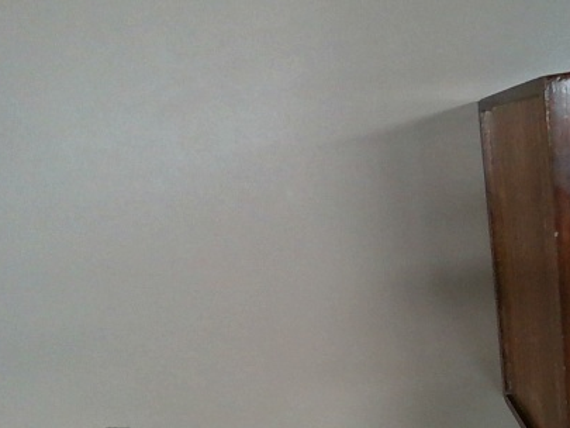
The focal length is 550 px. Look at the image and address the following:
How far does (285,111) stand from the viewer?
616 millimetres

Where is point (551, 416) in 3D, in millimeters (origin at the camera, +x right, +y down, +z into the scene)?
(232, 176, 446)

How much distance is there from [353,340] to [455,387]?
0.135 m

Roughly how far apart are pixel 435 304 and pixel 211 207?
0.282 m

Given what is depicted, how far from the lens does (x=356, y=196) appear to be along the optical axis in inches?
24.21

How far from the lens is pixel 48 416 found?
0.696m

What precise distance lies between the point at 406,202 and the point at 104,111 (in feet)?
1.165

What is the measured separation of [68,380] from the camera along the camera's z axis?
0.687 meters

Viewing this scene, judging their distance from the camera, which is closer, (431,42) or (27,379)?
(431,42)

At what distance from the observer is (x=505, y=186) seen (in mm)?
515

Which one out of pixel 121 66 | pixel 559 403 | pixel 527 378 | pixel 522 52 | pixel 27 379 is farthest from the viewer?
pixel 27 379

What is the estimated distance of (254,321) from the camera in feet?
2.125

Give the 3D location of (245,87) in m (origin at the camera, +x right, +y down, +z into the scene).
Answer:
(-0.042, -0.138, 0.619)

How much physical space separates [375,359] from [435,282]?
0.385ft

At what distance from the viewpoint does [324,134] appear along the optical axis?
2.010 ft

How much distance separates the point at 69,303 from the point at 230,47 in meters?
0.358

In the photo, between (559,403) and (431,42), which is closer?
(559,403)

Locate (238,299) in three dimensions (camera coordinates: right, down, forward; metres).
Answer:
(-0.054, 0.101, 0.647)

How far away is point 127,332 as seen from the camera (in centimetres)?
67.0

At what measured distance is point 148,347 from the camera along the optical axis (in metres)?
0.669

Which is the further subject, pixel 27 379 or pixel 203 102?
pixel 27 379

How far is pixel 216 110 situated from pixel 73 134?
0.168 metres

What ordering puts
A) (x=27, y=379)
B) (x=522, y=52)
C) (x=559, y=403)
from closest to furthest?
(x=559, y=403)
(x=522, y=52)
(x=27, y=379)
